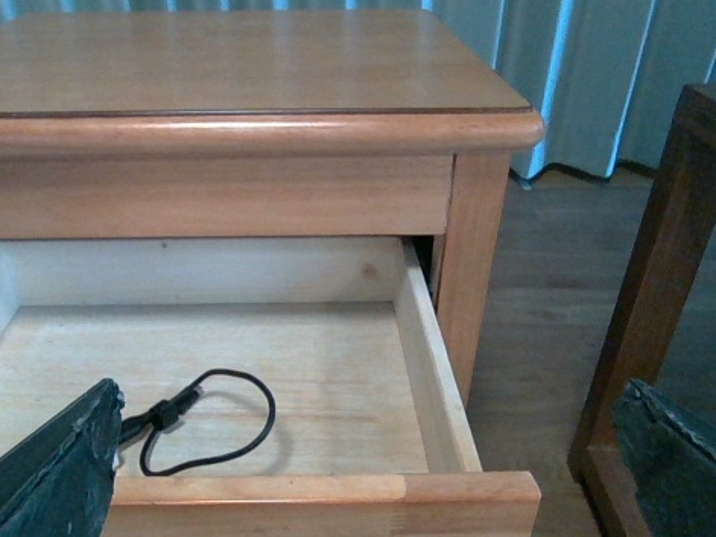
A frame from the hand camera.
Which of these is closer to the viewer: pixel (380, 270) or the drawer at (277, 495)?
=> the drawer at (277, 495)
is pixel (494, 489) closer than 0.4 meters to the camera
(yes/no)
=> yes
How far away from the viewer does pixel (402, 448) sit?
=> 0.41 meters
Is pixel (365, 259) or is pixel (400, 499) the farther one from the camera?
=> pixel (365, 259)
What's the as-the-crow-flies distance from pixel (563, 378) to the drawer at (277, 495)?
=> 0.78 meters
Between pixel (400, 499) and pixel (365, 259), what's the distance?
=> 0.28 meters
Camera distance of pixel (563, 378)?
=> 0.94 meters
